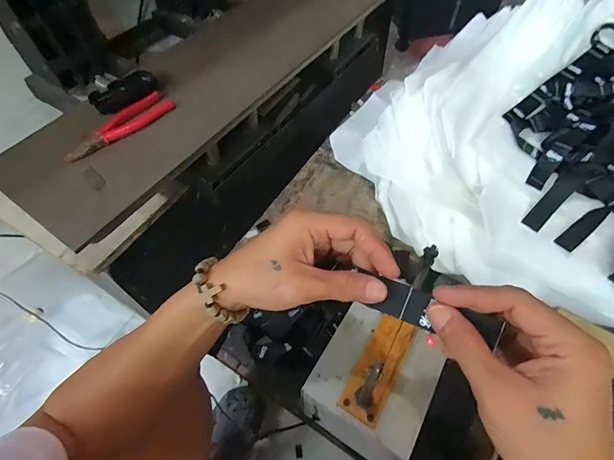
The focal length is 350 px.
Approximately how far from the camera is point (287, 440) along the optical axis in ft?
2.499

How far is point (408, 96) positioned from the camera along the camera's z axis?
639 mm

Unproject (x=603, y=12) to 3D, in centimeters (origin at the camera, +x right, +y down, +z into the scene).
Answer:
(50.6, -37.3, 61.4)

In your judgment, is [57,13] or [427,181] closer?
[427,181]

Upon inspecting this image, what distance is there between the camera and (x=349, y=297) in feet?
0.834

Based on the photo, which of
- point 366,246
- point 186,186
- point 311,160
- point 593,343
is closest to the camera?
point 593,343

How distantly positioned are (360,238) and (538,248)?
1.214 feet

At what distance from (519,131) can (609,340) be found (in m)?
0.320

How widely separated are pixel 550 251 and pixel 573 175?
0.113 meters

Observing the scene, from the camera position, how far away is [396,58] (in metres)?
1.400

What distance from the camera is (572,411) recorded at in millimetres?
184

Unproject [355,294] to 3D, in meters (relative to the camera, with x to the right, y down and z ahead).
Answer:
(0.035, 0.048, 0.255)

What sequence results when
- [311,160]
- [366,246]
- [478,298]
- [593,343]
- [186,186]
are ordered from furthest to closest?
[311,160] → [186,186] → [366,246] → [478,298] → [593,343]

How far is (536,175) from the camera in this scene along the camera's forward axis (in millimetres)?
528

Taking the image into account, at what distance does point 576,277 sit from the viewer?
0.488 m

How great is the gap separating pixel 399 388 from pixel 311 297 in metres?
0.177

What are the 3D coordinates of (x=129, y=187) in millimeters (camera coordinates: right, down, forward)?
(-248, -59, 469)

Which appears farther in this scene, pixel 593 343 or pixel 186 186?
pixel 186 186

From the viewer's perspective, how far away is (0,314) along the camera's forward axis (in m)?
0.946

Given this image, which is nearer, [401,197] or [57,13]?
[401,197]

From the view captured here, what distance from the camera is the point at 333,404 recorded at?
0.344 m

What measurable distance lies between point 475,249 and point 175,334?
452 millimetres

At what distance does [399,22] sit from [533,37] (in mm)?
825
